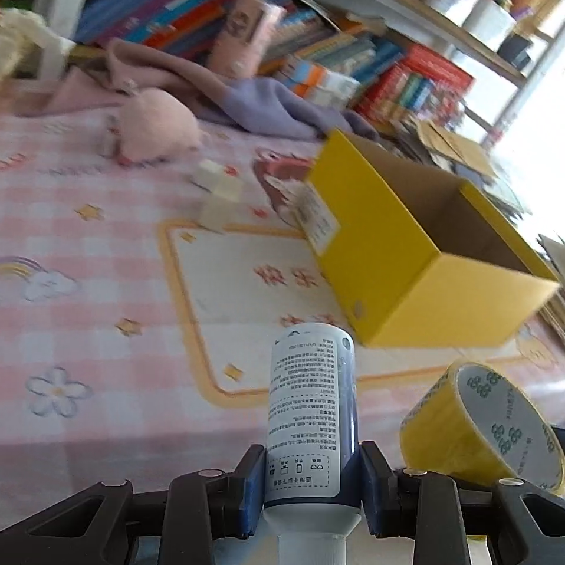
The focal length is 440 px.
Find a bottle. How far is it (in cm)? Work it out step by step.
Pixel: (312, 412)
Endpoints: (265, 446), (358, 448)
Size in the image = √((358 − 265)² + (448 − 446)²) = 93 px
Real size ≈ 2.9 cm
Depth = focal length × real size / size in the image = 440 × 2.9 / 93 = 13.7 cm
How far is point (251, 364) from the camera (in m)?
0.329
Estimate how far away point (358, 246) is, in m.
0.406
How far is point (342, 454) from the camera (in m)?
0.131
